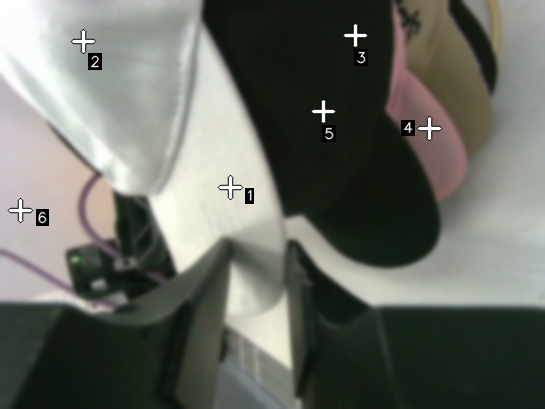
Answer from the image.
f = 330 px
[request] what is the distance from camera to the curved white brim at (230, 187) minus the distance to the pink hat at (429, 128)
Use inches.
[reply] Estimated -1.5in.
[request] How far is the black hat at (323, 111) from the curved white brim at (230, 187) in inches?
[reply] Close to 1.9in.
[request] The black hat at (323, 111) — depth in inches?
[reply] I'd say 5.2in.
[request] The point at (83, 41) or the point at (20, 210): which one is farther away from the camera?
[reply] The point at (20, 210), it's more distant.
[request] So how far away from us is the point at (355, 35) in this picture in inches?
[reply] The depth is 4.6in.
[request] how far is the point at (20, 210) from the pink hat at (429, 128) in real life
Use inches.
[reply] Looks like 34.5in.
